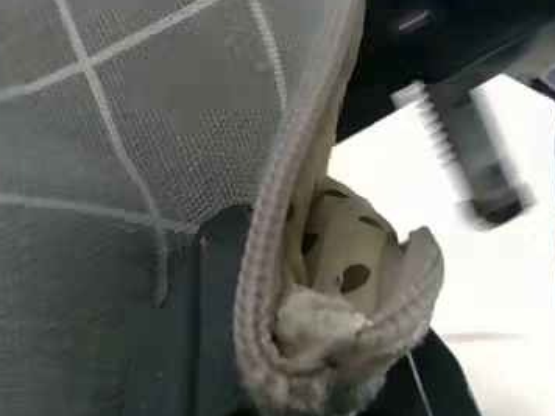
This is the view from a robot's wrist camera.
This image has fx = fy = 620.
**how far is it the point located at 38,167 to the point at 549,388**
I'd say 26.2 cm.

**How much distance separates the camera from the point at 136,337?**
6.4 cm or so.

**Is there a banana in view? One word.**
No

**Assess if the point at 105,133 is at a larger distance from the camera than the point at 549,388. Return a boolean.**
False

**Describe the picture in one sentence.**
A close-up shows grey fabric with pale crossing lines beside a folded, fuzzy-edged cloth with a dark-spotted beige inside, with blurry dark parts against a bright white background.

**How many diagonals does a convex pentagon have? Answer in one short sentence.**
A convex pentagon has five diagonals.

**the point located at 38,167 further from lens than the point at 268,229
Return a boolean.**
True

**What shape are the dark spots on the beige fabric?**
Roughly oval

